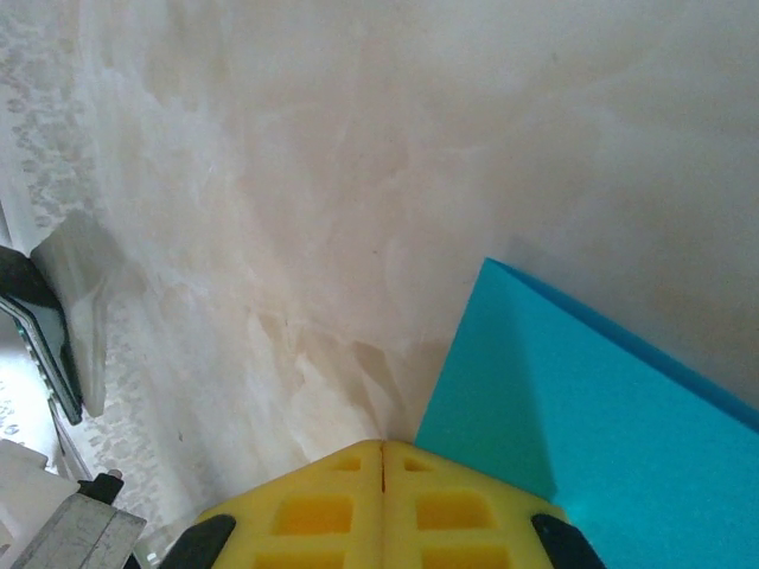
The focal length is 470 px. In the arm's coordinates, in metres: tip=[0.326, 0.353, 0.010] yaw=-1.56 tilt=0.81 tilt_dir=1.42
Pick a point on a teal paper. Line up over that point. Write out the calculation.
Teal paper: pixel (554, 402)
Spot straight below the gripper: (390, 460)
Error right in the picture ≈ 0.032 m
Error up in the picture ≈ 0.030 m
Picture right, in the arm's axes = (cos(yaw), sin(yaw)) = (cos(-1.56), sin(-1.56)) = (0.011, -1.000)
Picture up, in the arm's axes = (-sin(yaw), cos(yaw)) = (1.000, 0.011)
Move = error right × picture right + error up × picture up = 0.032 × (0.011, -1.000) + 0.030 × (1.000, 0.011) = (0.030, -0.032) m
Goal = tip + move = (0.326, 0.353) + (0.030, -0.032) = (0.356, 0.321) m
Distance to move = √(0.030² + (-0.032)²) = 0.044 m
Lined up before moving (within 0.02 m)? 0.044 ≥ 0.02, so no
